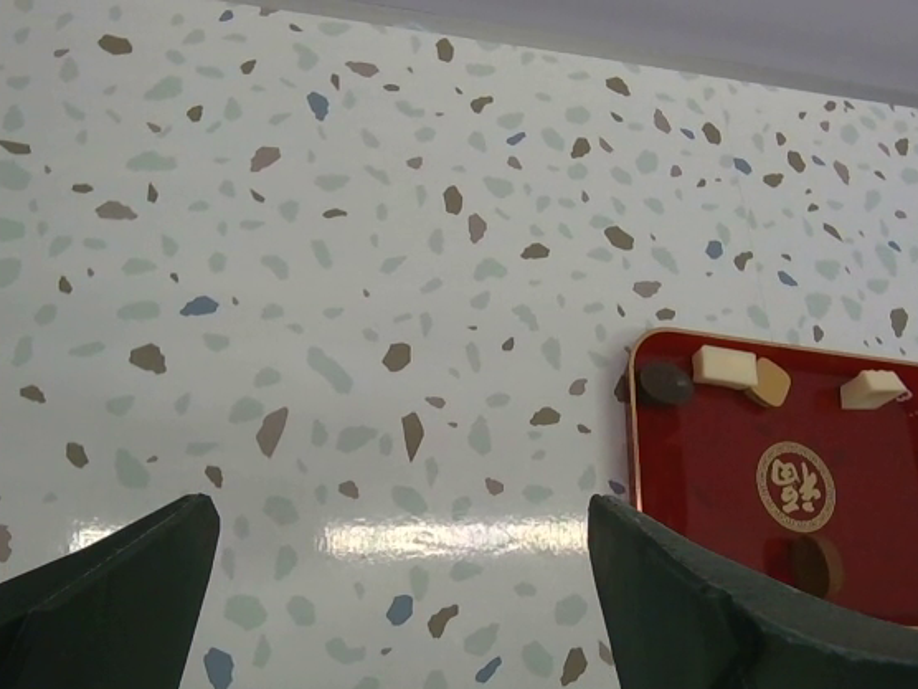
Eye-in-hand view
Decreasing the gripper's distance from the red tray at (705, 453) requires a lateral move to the right.
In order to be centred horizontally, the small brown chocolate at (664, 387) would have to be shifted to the left.
